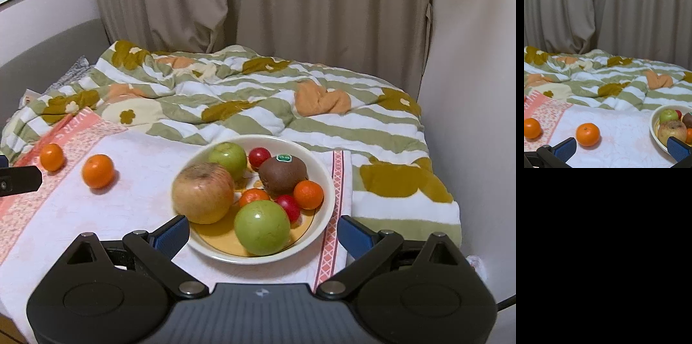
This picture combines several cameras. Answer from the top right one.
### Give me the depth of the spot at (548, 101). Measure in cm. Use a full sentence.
The distance between the lens and the spot at (548, 101) is 49 cm.

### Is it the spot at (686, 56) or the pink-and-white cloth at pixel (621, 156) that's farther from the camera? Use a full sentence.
Seen from the camera, of the spot at (686, 56) and the pink-and-white cloth at pixel (621, 156) the further one is the spot at (686, 56).

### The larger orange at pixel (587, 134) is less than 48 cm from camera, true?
Yes.

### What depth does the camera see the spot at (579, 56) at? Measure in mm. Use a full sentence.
Along the camera's viewing axis, the spot at (579, 56) is 1311 mm out.

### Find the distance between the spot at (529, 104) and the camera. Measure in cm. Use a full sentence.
Along the camera's viewing axis, the spot at (529, 104) is 46 cm out.

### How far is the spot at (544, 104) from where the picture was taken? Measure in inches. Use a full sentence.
From the lens, the spot at (544, 104) is about 18 in away.

